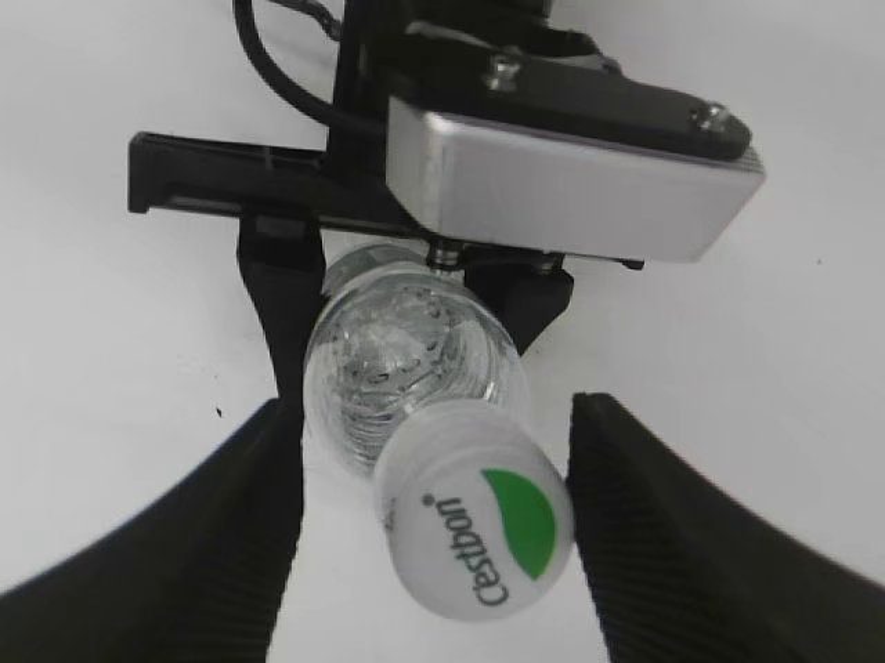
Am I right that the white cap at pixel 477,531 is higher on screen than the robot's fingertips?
no
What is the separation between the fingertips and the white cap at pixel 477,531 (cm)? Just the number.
1.9
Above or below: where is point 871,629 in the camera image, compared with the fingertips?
below
